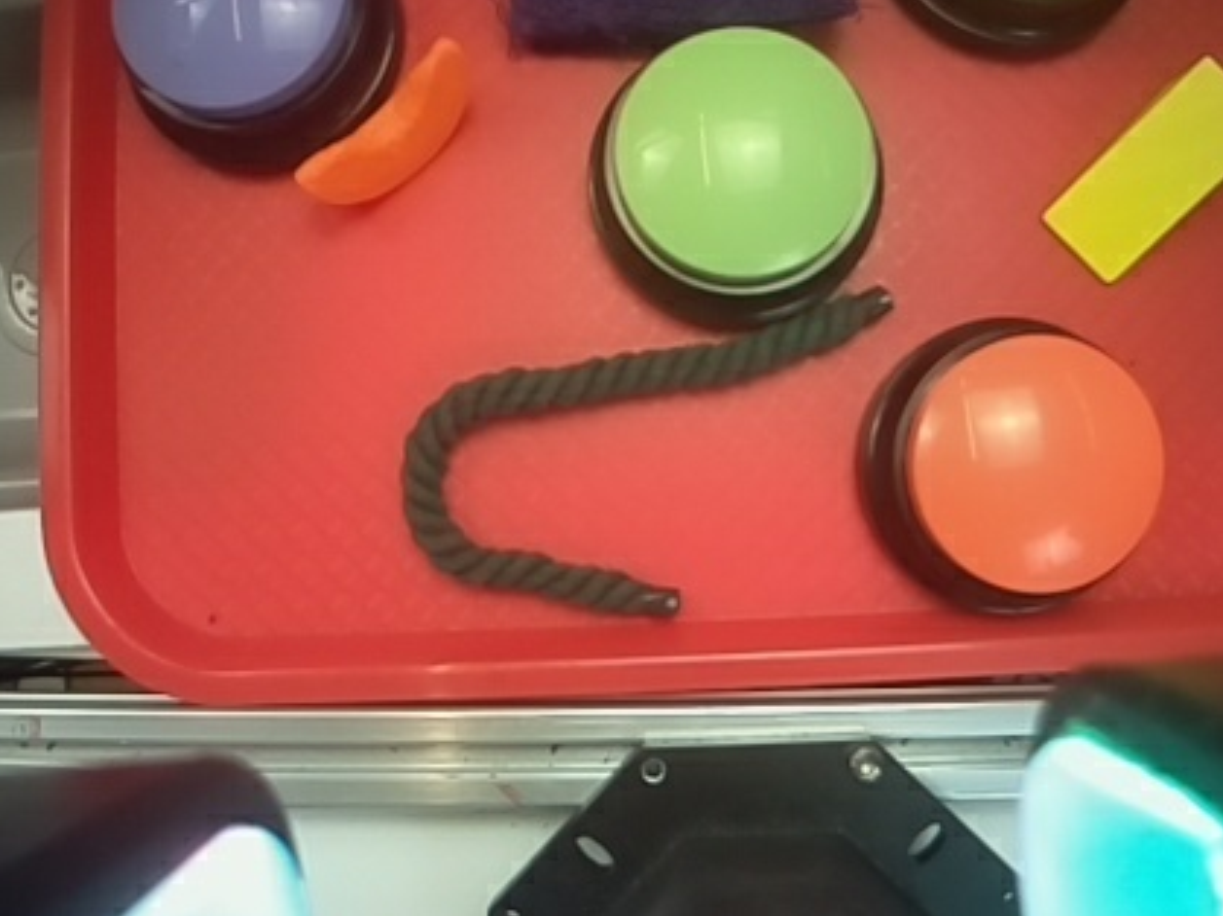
how far is it the red tray at pixel (170, 596) to the green button at pixel (742, 161)
Report lengths in cm. A rough figure will do. 22
Could you estimate how far the red tray is from the camera in cm? A rough figure will do. 29
In the real world, how wide is the green button in cm? A rough figure will do. 8
